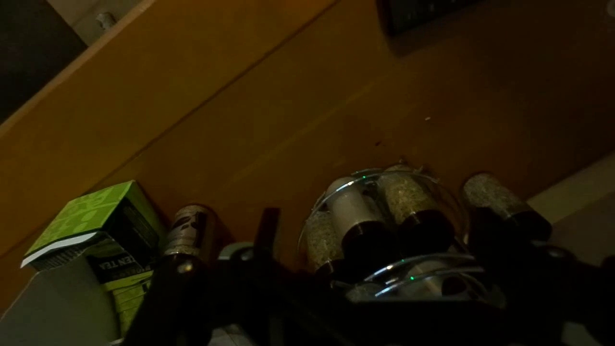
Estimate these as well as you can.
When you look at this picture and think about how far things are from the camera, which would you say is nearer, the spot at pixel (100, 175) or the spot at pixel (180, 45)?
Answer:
The spot at pixel (180, 45).
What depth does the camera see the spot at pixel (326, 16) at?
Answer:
Approximately 29.5 cm.
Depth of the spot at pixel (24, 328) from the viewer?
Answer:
Approximately 26.2 cm.
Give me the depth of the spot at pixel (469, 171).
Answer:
38.8 cm or so.
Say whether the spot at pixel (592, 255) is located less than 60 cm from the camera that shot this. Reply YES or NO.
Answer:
YES
